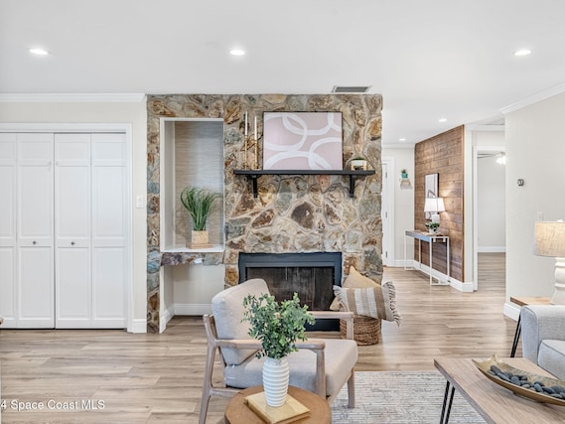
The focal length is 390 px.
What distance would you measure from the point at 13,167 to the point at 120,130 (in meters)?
1.19

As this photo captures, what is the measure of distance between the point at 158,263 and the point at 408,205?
5.38 m

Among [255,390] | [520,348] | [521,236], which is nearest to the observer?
[255,390]

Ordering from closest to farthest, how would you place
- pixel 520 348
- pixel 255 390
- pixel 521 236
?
pixel 255 390 < pixel 520 348 < pixel 521 236

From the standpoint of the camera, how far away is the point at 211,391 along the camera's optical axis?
7.16 ft

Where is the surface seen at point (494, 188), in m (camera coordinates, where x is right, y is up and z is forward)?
(5.63, 0.63, 10.34)

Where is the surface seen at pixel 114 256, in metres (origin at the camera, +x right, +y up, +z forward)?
(-1.77, -0.47, 4.15)

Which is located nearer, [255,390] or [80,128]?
[255,390]

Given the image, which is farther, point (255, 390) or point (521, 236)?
point (521, 236)

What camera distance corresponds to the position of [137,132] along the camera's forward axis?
4.06m

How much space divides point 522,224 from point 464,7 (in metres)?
2.93

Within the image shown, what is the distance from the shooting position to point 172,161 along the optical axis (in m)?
4.50

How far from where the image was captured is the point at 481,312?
15.5 feet

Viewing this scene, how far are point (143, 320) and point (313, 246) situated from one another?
1.91 metres

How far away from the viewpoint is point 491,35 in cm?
258

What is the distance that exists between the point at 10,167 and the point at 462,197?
5.73 metres

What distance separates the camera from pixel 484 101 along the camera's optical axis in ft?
14.1

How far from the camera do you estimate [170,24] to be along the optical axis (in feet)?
8.04

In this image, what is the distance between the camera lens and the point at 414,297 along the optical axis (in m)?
5.49

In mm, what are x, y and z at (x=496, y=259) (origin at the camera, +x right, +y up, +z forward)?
(5013, -1114, 9078)

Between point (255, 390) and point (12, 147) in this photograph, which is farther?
point (12, 147)

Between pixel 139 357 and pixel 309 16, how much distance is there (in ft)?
9.86

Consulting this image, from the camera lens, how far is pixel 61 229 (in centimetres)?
414
